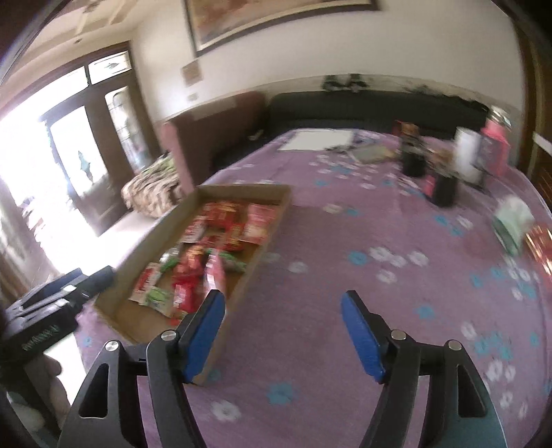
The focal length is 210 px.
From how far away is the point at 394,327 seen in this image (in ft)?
0.565

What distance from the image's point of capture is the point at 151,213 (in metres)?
1.930

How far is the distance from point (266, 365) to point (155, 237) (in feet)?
0.897

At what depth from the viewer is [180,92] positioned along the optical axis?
202.5 cm

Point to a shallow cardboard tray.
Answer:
(241, 279)

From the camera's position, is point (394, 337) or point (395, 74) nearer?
point (394, 337)

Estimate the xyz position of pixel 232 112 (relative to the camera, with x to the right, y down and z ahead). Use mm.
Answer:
(-375, -952, 1388)

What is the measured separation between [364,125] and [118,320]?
155.7cm

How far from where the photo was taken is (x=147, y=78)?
1.981 m

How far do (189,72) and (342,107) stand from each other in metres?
1.891

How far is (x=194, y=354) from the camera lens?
0.069 metres

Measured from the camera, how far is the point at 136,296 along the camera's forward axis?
24.1 centimetres

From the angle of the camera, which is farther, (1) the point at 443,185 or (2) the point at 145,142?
(2) the point at 145,142

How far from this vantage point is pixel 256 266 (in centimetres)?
23.3

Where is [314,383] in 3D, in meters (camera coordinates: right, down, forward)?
(0.028, 0.125, 0.150)

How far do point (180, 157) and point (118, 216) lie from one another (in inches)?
81.27

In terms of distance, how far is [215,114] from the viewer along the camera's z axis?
1.272m

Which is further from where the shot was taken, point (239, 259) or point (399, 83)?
point (399, 83)

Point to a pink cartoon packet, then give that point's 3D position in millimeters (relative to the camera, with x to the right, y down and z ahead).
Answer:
[216, 272], at (-72, 38, 226)
